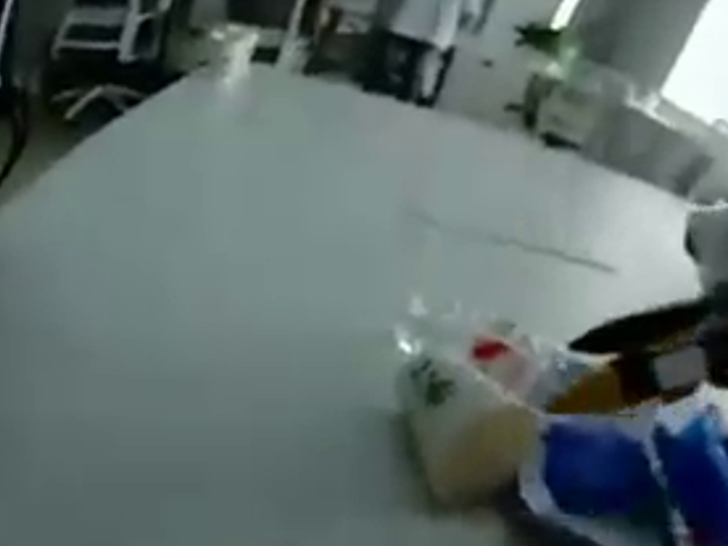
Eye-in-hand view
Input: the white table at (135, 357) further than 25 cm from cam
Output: yes
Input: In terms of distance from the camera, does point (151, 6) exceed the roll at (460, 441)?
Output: yes
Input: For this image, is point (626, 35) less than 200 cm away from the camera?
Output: no
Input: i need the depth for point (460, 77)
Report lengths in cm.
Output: 318.2
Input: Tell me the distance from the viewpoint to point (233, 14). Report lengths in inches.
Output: 96.8
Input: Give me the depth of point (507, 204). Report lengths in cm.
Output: 80.6
